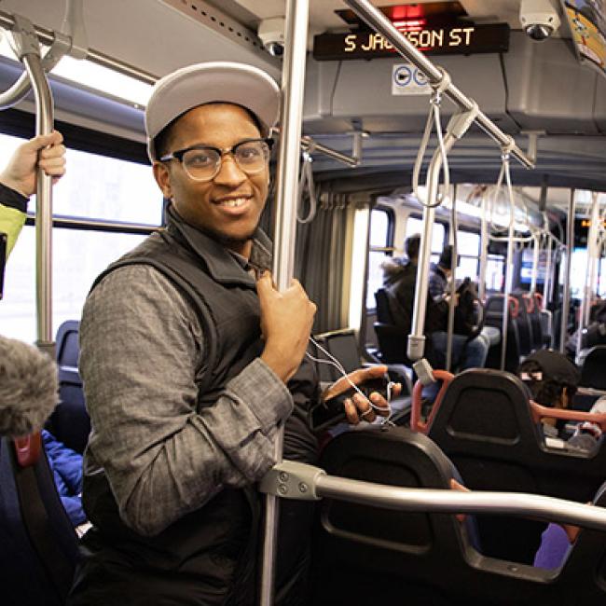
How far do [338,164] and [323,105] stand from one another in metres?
1.16

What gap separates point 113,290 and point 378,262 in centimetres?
763

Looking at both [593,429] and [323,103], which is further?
[323,103]

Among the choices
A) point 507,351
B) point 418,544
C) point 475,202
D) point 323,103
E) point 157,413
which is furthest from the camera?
point 475,202

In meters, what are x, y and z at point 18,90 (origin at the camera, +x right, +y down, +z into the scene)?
(-0.68, -0.51, 1.63)

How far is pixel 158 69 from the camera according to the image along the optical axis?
2.89m

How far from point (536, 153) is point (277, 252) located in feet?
10.2

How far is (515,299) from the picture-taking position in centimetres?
757

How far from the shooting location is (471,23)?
3.07m

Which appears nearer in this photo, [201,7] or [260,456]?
[260,456]

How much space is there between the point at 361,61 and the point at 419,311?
162 cm

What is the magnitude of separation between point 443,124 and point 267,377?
305 cm

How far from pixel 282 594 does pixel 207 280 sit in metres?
0.65

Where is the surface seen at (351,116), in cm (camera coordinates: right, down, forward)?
(26, -98, 355)

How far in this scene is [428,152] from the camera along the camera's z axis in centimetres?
432

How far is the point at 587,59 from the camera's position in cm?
279

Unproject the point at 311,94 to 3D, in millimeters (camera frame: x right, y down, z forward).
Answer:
(47, -1116, 3637)

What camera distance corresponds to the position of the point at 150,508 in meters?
0.96

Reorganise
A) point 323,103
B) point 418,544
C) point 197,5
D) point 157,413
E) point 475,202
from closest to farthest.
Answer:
point 157,413 < point 418,544 < point 197,5 < point 323,103 < point 475,202

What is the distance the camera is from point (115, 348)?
997mm

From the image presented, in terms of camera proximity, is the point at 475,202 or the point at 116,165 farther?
the point at 475,202

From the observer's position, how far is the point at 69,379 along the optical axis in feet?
12.2

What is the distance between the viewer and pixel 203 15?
116 inches
